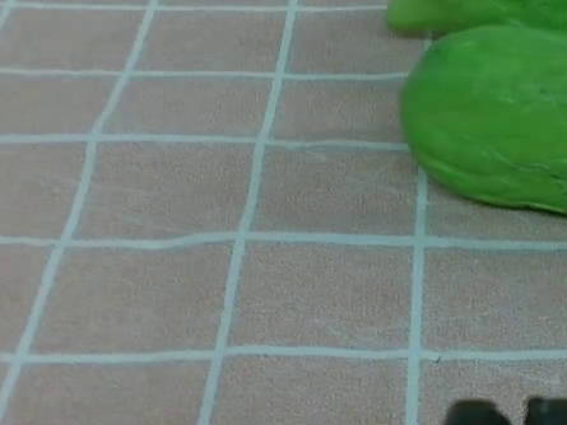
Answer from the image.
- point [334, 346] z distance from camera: 28.5 cm.
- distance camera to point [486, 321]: 28.6 cm.
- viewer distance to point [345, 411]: 27.0 cm.
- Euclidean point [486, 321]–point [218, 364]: 6.6 cm.
